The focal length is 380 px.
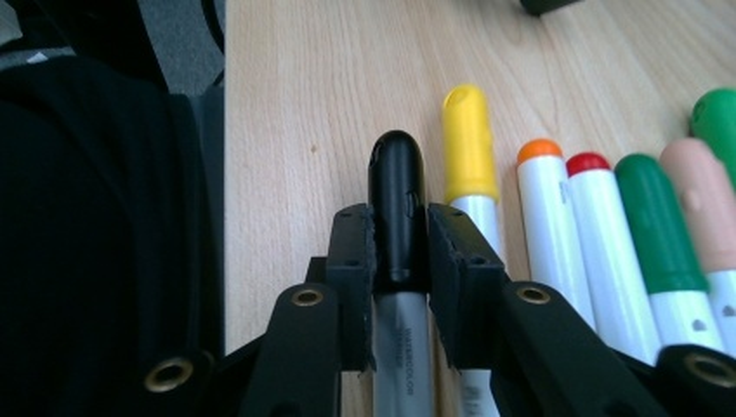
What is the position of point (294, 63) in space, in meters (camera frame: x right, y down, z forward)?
(-0.031, -0.061, 0.159)

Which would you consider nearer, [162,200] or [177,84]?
[162,200]

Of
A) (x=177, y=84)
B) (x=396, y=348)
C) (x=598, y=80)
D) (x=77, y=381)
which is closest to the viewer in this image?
(x=396, y=348)

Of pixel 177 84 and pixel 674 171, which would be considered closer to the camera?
pixel 674 171

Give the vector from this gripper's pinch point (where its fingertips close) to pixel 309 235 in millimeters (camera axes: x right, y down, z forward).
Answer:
(-28, 2, 15)

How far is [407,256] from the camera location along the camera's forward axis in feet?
0.294

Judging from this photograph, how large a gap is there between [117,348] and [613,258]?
16.2 centimetres

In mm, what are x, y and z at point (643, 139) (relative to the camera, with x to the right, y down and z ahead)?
(105, -26, 142)

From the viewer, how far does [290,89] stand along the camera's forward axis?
153 mm

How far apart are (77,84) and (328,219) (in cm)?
16.7

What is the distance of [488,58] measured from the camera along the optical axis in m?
0.160

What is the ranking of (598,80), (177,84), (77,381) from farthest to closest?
(177,84)
(598,80)
(77,381)

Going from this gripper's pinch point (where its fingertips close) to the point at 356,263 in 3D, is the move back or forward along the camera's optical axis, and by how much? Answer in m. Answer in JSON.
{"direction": "back", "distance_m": 0.039}

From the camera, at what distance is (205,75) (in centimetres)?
100.7

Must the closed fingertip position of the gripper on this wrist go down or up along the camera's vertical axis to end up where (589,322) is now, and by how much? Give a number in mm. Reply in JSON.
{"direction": "down", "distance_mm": 25}

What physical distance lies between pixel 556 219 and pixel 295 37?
0.129 metres

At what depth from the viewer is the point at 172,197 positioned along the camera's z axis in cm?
17.3

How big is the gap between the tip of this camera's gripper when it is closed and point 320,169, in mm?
42

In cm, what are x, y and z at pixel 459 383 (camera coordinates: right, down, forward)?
(2.1, 3.9, 8.5)

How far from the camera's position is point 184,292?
0.502 feet

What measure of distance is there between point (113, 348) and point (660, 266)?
0.570 ft

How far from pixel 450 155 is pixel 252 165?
0.232 ft

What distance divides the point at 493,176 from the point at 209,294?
0.123 metres

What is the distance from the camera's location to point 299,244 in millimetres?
126

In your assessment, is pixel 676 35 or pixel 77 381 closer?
pixel 77 381

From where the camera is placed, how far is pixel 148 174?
6.69 inches

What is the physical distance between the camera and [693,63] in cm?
15.8
